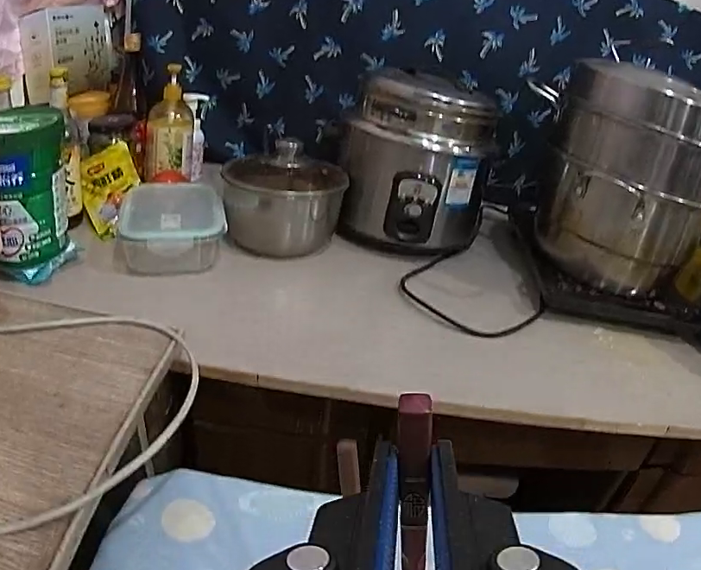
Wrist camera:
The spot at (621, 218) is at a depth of 25.7 in.
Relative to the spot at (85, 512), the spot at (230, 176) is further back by 16.1 in.
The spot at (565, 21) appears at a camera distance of 33.6 in.
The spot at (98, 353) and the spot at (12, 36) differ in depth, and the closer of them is the spot at (98, 353).
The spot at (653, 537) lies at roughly 16.5 in from the camera.
